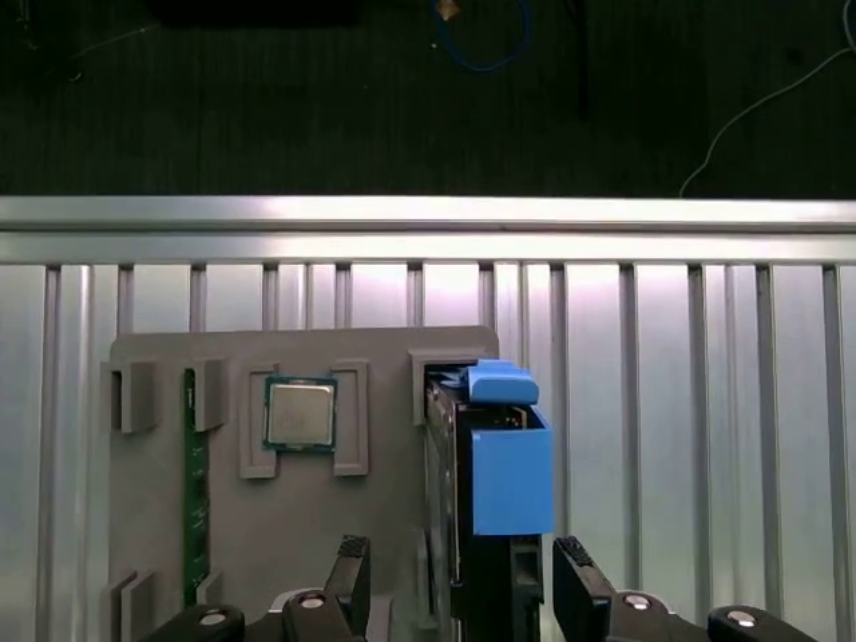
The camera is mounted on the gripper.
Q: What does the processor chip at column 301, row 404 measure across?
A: 3.4 centimeters
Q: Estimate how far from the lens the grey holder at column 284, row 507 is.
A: 27.5 centimeters
